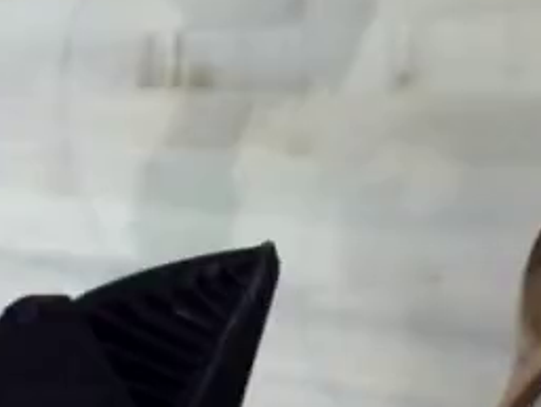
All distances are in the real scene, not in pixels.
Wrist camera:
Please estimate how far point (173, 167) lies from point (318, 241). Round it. ~15 centimeters
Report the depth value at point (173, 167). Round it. That's 62 centimeters.
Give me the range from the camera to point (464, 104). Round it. 46 centimeters, roughly.
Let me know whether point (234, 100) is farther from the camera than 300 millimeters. Yes
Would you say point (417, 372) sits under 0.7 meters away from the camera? Yes
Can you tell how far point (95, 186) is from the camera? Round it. Somewhere near 67 centimeters.
